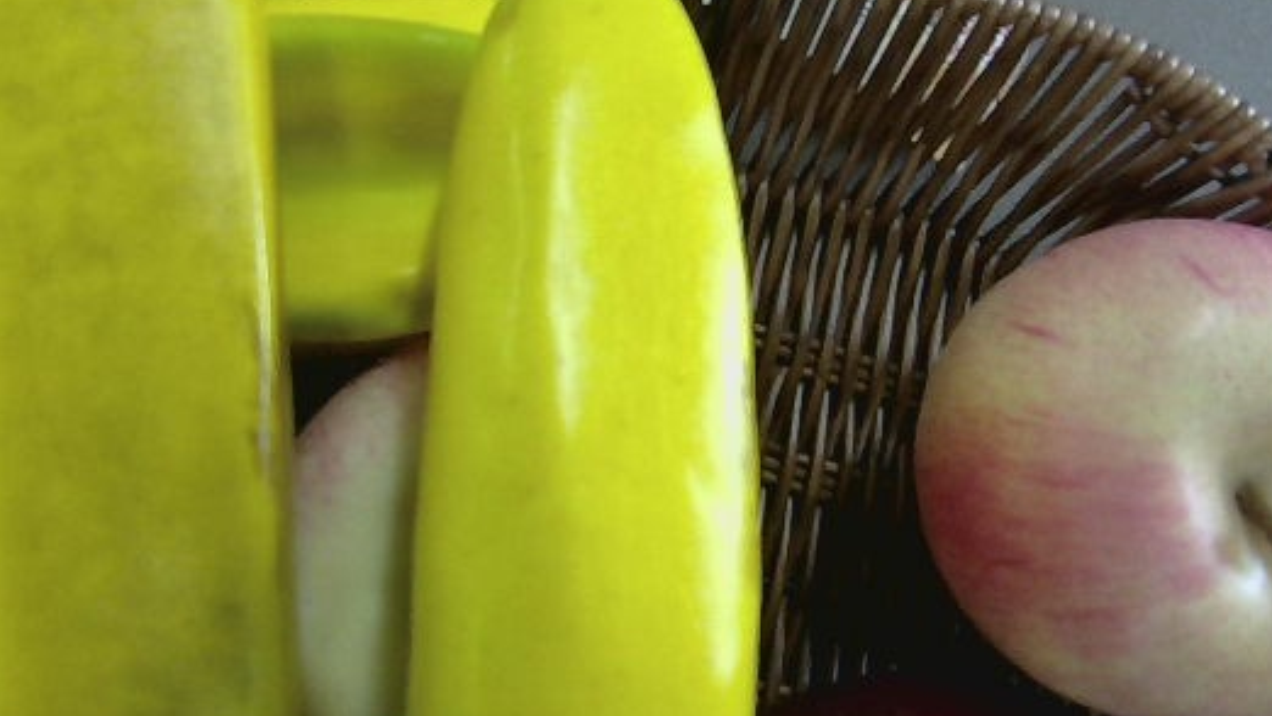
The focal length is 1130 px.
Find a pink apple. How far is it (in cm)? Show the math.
Location: (1114, 420)
Endpoints: (1109, 230), (1109, 712)
Span in pixels = 712 - 230 = 482 px
Actual span ≈ 7.6 cm
Depth = focal length * actual span / span in pixels = 1130 * 7.6 / 482 = 17.8 cm
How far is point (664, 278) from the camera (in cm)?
11.4
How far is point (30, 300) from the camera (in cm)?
12.4
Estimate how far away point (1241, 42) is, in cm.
25.0
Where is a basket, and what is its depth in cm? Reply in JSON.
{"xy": [929, 127], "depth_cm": 22.2}
